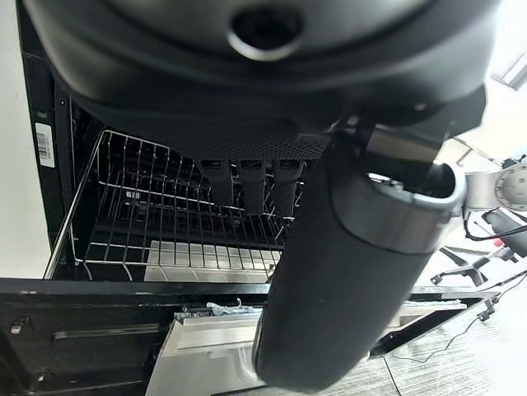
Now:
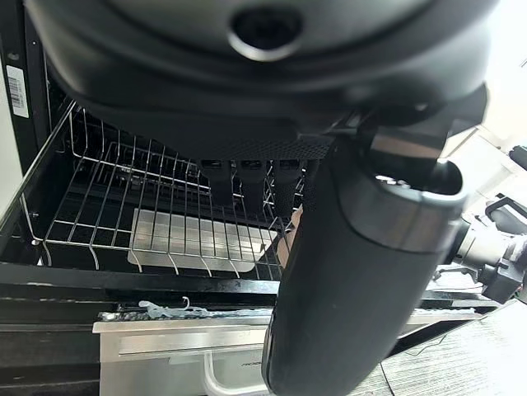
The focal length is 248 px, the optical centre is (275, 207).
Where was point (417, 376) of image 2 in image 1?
[426, 382]
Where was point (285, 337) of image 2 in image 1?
on the gripper
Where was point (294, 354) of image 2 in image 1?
on the gripper
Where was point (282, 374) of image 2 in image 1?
on the gripper
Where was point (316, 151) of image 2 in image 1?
on the gripper
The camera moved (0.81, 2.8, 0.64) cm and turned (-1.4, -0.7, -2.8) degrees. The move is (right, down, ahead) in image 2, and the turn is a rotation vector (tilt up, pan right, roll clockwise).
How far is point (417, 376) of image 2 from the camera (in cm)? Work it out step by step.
Match in image 1: (426, 382)
Lens distortion: small
Without the rotation = (426, 382) rotated by (1.4, 0.7, 2.8) degrees = (419, 381)
Parallax in y = 381 − 376 = 5 px, too small to triangulate
Depth by eye ≈ 98.4 cm
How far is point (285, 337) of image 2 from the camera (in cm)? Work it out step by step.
Match in image 1: it moves with the camera, so can't triangulate
Depth by eye ≈ 9.1 cm
